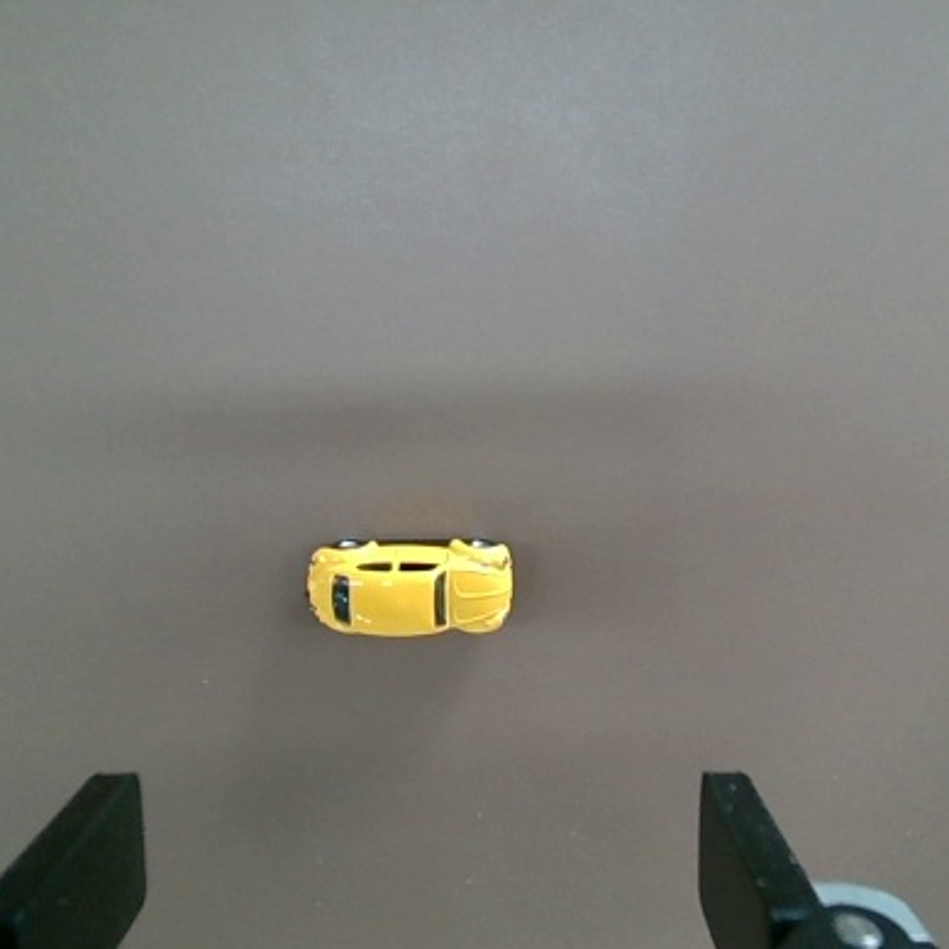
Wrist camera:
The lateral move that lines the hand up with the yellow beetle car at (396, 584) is 0.033 m to the left.
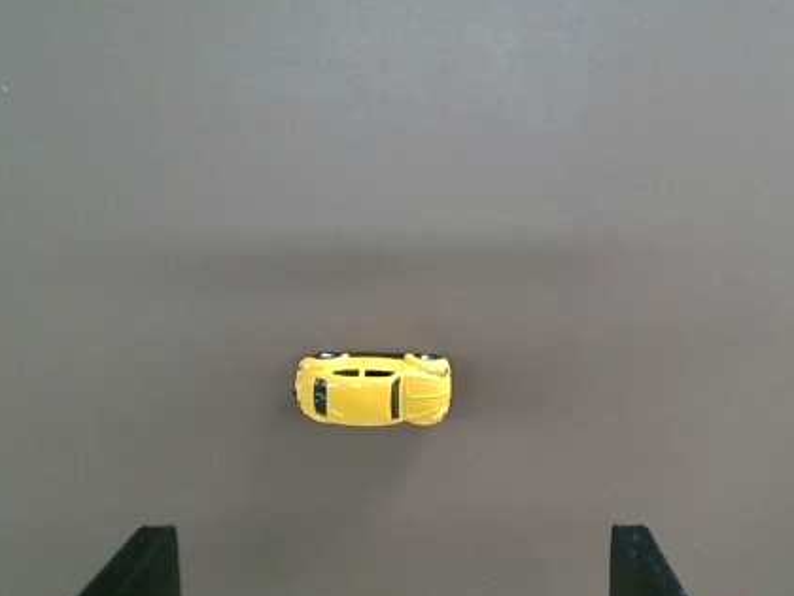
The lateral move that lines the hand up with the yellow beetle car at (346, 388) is 0.053 m to the left.
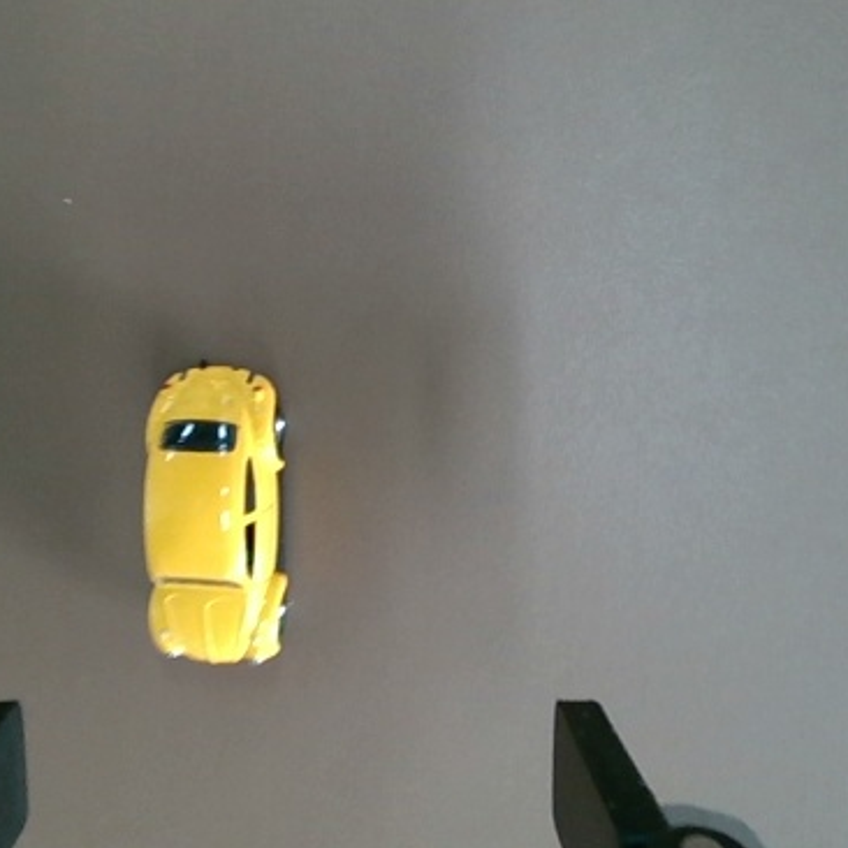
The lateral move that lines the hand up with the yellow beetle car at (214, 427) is 0.033 m to the left.
